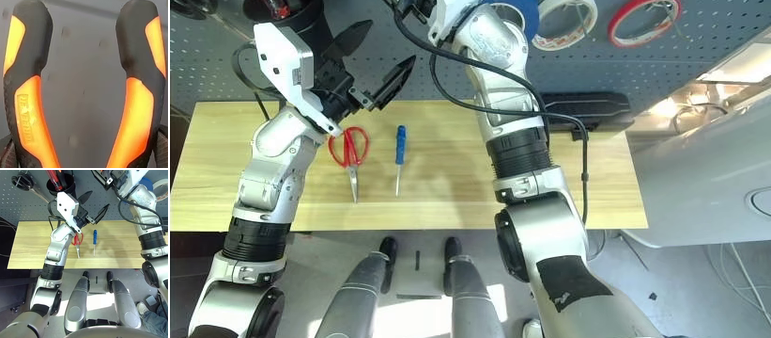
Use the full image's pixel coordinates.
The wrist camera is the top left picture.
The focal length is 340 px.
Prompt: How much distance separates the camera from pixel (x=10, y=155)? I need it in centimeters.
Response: 11.8

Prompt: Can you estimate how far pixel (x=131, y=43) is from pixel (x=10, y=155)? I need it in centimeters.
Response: 6.0

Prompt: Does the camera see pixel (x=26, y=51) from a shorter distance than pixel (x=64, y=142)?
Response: yes

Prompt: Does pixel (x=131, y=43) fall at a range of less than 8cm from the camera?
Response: no

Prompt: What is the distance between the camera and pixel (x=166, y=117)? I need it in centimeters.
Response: 14.2

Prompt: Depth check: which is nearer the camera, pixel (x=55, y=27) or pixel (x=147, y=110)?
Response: pixel (x=147, y=110)

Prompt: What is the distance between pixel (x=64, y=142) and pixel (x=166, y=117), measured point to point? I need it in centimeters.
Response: 5.7

